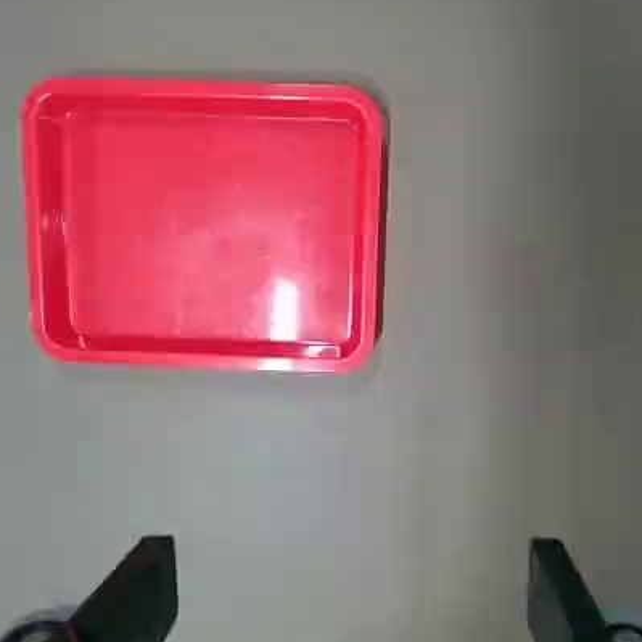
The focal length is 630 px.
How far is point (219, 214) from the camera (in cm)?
60.6
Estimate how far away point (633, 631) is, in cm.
9.7
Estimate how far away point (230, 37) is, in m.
0.58
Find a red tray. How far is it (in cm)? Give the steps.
Location: (201, 213)
Endpoints: (27, 217), (379, 230)
Size in pixels = √((379 - 27)² + (230 - 217)²) = 352 px
Actual size ≈ 33.2 cm
Depth = focal length · actual size / size in pixels = 630 · 33.2 / 352 = 59.4 cm
